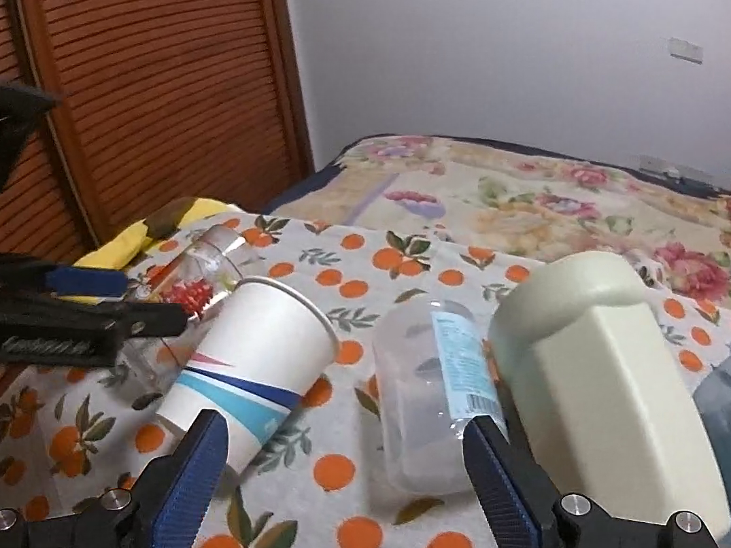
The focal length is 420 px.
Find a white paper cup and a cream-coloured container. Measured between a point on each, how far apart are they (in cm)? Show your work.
White paper cup: at (255, 368), depth ≈ 18.7 cm
Cream-coloured container: at (608, 388), depth ≈ 13.0 cm
Offset in the image plane ≈ 13.8 cm
Depth offset = 18.7 - 13.0 = 5.7 cm
Straight-line distance = √(offset in the image plane² + depth offset²) = √(13.8² + 5.7²) = 14.9 cm
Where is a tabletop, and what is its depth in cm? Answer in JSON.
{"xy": [357, 538], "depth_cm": 17.0}
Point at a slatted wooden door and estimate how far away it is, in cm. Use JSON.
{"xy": [119, 28], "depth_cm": 59.3}
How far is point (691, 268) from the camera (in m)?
0.680
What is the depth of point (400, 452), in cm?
16.6
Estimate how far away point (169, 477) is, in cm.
8.4
